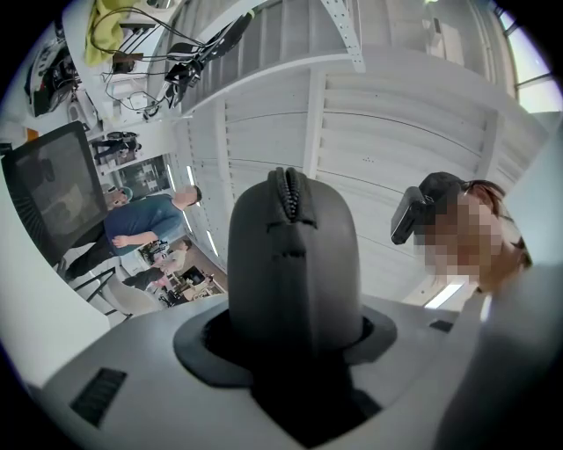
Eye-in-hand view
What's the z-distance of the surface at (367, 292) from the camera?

~174.0 cm

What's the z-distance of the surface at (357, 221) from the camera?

~146.1 cm

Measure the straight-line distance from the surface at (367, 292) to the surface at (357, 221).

~120.4 cm

